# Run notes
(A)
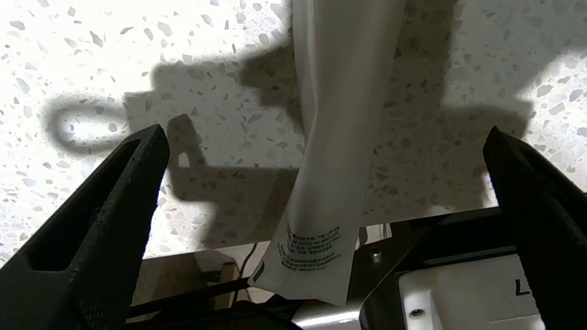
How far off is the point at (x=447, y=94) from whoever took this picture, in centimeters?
14.0 cm from the camera.
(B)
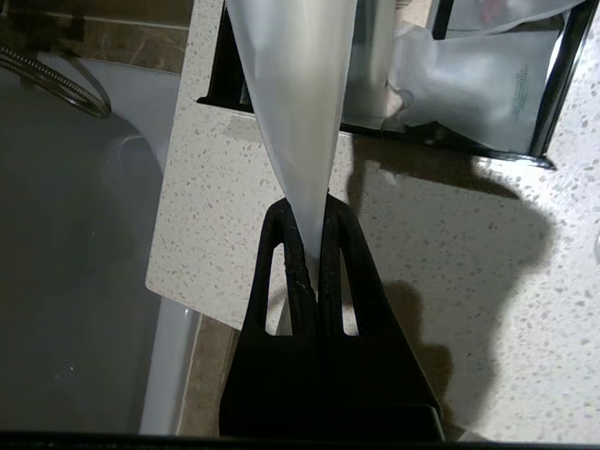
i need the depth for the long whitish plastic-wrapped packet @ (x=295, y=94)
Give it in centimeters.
Maybe 10.5 cm.
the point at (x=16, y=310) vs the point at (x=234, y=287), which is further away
It would be the point at (x=16, y=310).
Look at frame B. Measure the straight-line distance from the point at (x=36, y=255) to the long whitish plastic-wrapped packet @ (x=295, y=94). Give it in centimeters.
Best guess: 116.9 cm.
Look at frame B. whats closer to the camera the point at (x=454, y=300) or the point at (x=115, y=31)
The point at (x=454, y=300), by the look of it.
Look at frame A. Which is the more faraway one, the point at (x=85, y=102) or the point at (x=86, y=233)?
The point at (x=85, y=102), it's more distant.
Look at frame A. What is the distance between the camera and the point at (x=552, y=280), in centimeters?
It's 9.0 cm away.
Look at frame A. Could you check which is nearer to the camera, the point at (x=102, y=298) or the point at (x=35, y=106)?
The nearer one is the point at (x=102, y=298).
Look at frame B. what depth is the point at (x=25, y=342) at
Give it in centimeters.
Approximately 114.1 cm.
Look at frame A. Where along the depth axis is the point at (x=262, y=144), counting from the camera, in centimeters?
The camera is 15.5 cm from the point at (x=262, y=144).
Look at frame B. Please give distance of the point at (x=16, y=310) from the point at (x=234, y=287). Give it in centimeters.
106.6 cm
